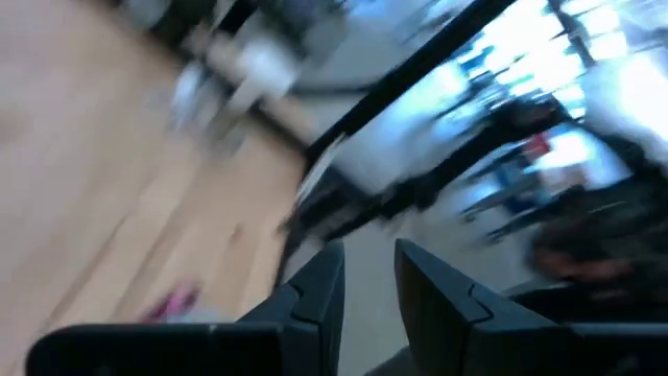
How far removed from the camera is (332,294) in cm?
7.1

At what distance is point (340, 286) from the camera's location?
8.5 centimetres

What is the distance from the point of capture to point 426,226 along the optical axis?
3008 mm

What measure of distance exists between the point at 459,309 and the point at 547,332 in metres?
0.02

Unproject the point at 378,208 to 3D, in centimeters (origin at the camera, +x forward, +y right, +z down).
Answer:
(85.6, 10.5, 4.3)

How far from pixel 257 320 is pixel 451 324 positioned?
0.04 m

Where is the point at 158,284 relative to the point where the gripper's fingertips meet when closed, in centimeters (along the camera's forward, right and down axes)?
(30.0, -22.9, 9.5)

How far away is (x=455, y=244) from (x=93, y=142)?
303.5cm

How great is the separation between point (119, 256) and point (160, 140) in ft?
0.65

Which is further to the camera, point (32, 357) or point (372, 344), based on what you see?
point (372, 344)

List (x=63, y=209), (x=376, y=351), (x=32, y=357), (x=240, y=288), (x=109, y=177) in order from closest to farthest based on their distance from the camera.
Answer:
1. (x=32, y=357)
2. (x=63, y=209)
3. (x=109, y=177)
4. (x=240, y=288)
5. (x=376, y=351)

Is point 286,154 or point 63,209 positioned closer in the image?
point 63,209

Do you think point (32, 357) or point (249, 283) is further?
point (249, 283)

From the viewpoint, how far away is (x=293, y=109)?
2.555 feet

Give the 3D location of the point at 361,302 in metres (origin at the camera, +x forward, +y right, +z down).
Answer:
(2.024, 0.148, 0.666)

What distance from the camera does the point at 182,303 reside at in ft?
1.37

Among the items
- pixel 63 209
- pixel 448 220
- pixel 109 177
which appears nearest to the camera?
pixel 63 209

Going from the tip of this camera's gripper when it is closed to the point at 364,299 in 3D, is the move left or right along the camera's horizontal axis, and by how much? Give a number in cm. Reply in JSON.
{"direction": "right", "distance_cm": 15.9}

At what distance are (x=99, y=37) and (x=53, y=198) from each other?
303 millimetres

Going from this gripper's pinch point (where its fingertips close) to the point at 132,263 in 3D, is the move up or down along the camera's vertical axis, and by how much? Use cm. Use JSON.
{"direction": "down", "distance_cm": 6.8}

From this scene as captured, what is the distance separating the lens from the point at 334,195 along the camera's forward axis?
0.83 metres

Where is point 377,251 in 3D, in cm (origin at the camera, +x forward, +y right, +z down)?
(241.5, 28.8, 42.8)

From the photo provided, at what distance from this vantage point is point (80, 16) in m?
0.52

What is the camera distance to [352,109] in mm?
702

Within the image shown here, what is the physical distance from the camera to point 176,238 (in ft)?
1.50

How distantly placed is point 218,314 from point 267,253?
0.13 metres

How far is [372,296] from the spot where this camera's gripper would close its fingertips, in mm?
2124
